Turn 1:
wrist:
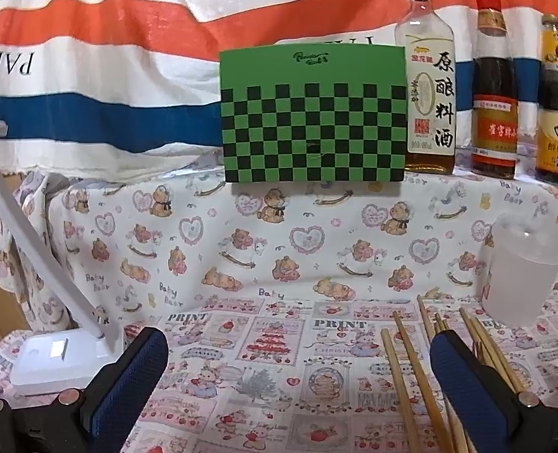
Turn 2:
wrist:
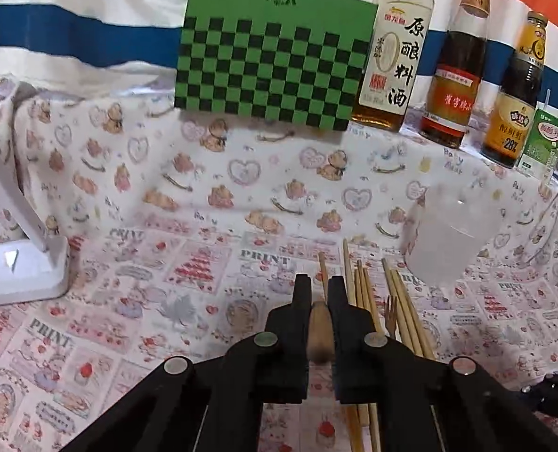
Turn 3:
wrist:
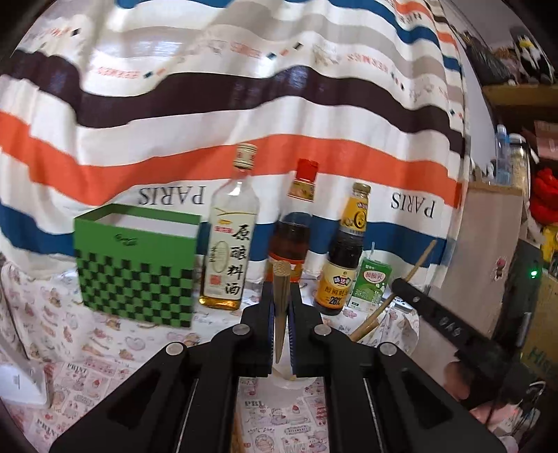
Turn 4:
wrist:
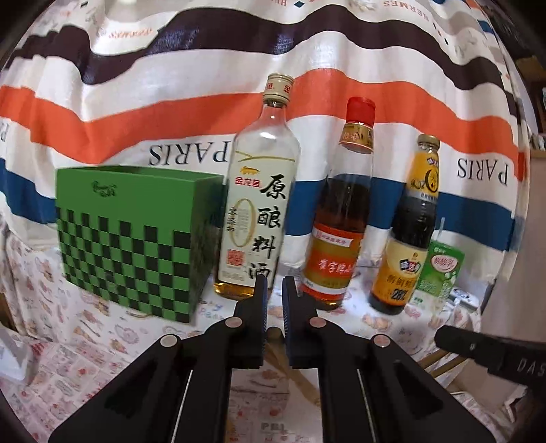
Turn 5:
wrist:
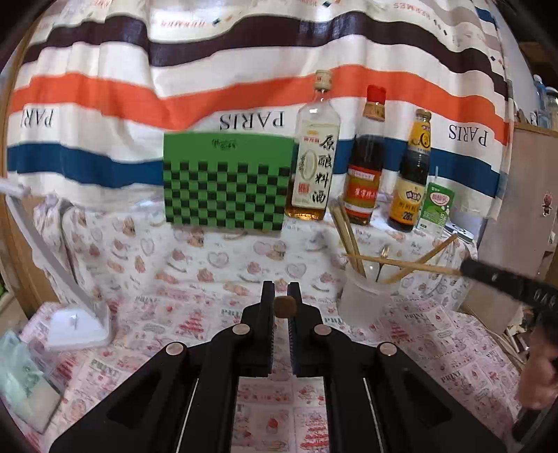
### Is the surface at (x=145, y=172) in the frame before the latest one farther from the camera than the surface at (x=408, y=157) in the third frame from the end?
Nope

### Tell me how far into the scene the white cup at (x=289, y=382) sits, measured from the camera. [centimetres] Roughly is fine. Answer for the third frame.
25

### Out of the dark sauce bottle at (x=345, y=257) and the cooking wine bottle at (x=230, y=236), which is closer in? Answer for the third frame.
cooking wine bottle

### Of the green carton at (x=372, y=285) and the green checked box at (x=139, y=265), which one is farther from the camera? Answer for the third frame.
green carton

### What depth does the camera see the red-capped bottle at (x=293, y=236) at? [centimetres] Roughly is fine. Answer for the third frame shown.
33

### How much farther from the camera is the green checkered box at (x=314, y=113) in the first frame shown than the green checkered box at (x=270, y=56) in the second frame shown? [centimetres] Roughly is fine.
4

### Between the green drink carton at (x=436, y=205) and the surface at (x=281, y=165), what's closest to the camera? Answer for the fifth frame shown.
surface at (x=281, y=165)

